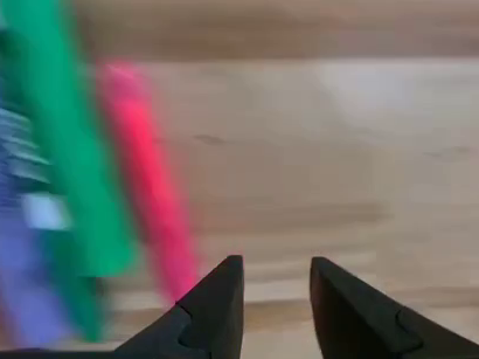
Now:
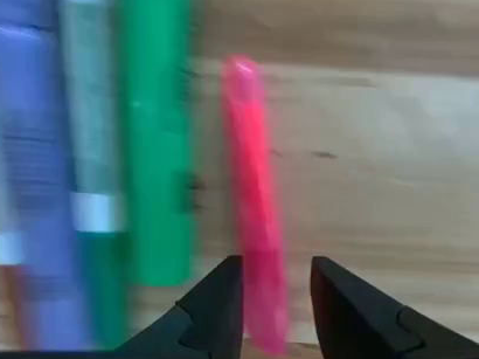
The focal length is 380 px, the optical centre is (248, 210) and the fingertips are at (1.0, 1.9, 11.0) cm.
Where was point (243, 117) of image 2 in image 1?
[129, 115]
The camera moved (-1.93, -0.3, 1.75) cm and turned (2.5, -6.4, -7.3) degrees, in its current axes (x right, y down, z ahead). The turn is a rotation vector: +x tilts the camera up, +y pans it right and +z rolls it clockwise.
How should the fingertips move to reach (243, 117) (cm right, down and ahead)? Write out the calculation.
In image 1: (129, 115)
Lens distortion: small
With the camera's turn undone = (129, 115) rotated by (-2.5, 6.4, 7.3) degrees = (186, 124)
Disparity in x = 186 − 243 = -57 px
Pixels from centre = 186 − 248 = -62 px
Depth = (focal length × move right − pixels from centre × move ahead) / disparity = (380 × (-1.93) − (-62) × 1.75) / (-57) = (-733.4 − (-108.5)) / (-57) = -624.9 / (-57) = 11.0 cm
Right of the camera = (x − centre x) × depth / focal length = (243 − 248) × 11.0 / 380 = -0.1 cm
Down from the camera = (y − centre y) × depth / focal length = (117 − 210) × 11.0 / 380 = -2.7 cm
Offset = (right, down, depth) − fingertips = (-0.1, -2.7, 11.0) − (1.0, 1.9, 11.0) = (-1.1, -4.6, 0.0) cm
If I closed now, would that point be between the fingertips? no
